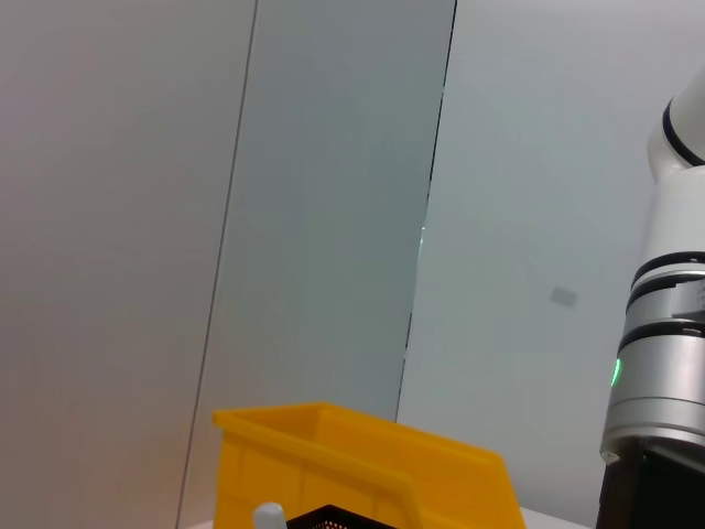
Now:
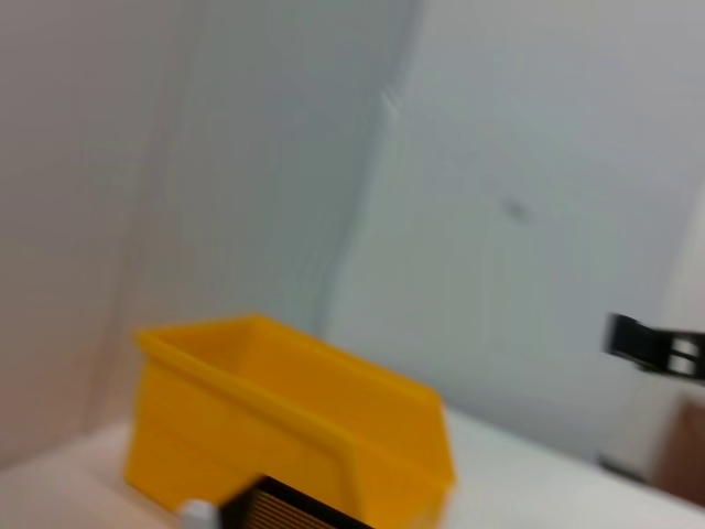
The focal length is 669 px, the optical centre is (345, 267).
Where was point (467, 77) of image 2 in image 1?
[471, 155]
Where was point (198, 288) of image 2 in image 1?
[236, 358]
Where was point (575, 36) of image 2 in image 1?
[564, 106]
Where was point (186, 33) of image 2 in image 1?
[207, 132]
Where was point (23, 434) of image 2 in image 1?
[83, 498]
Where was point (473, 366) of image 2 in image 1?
[517, 428]
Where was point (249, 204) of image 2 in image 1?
[276, 279]
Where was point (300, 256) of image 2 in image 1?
[331, 329]
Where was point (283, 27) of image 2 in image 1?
[292, 122]
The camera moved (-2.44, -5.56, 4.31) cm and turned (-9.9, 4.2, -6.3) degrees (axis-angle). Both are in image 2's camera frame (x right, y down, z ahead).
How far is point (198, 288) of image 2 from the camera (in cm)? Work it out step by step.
In image 1: (236, 358)
Lens distortion: small
Without the rotation = (236, 358) rotated by (9.9, -4.2, 6.3) degrees = (183, 227)
Disparity in y = 227 − 288 = -61 px
Pixels from centre = 227 − 267 = -40 px
Depth = (focal length × move down − pixels from centre × move ahead) ÷ disparity = (669 × (-5.56) − (-40) × 4.31) ÷ (-61) = (-3719.64 − (-172.4)) ÷ (-61) = -3547.24 ÷ (-61) = 58.2 cm
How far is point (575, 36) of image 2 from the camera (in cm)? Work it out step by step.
In image 1: (564, 106)
Lens distortion: small
Without the rotation = (564, 106) rotated by (9.9, -4.2, 6.3) degrees = (545, 6)
Disparity in x = 545 − 575 = -30 px
Pixels from centre = 545 − 345 = 200 px
Depth = (focal length × move right − pixels from centre × move ahead) ÷ disparity = (669 × (-2.44) − 200 × 4.31) ÷ (-30) = (-1632.36 − 862) ÷ (-30) = -2494.36 ÷ (-30) = 83.1 cm
